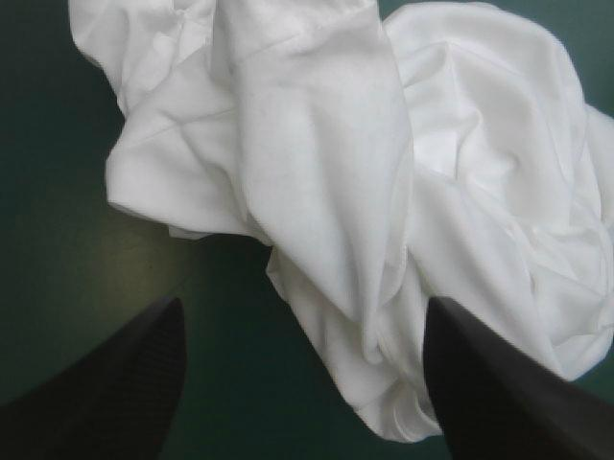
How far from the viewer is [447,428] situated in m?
0.104

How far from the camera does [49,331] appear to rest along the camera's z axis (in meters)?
0.263

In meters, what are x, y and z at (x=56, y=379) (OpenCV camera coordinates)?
(-0.041, 0.029, 0.080)

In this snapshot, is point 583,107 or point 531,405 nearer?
point 531,405

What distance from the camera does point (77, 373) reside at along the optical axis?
82 mm

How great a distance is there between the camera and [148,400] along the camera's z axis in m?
0.096

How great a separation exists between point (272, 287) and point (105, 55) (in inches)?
5.66

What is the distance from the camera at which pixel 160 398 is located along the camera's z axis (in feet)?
0.336

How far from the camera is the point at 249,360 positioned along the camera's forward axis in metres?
0.258

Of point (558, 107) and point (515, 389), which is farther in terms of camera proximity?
point (558, 107)

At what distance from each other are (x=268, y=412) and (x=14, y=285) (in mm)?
155

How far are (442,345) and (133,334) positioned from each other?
0.216ft

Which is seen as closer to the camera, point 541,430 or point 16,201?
point 541,430

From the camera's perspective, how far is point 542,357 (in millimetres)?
185

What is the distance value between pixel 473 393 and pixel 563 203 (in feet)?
0.518

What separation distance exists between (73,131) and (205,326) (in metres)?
0.128

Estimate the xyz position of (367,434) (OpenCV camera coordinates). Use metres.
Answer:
(0.034, 0.121, 0.253)

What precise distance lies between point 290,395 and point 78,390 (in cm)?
19.7

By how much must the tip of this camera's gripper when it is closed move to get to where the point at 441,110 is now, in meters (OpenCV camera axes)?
(0.060, -0.075, 0.093)

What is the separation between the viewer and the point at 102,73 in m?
0.256

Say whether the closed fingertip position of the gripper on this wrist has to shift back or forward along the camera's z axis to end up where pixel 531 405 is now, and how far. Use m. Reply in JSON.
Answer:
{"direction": "back", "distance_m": 0.048}

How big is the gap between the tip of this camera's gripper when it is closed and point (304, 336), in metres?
0.141

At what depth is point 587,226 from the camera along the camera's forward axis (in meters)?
0.224

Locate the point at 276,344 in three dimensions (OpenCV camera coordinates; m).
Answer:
(-0.014, 0.075, 0.257)

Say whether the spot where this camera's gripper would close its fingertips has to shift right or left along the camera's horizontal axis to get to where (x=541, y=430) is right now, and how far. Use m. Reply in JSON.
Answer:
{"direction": "right", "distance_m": 0.031}
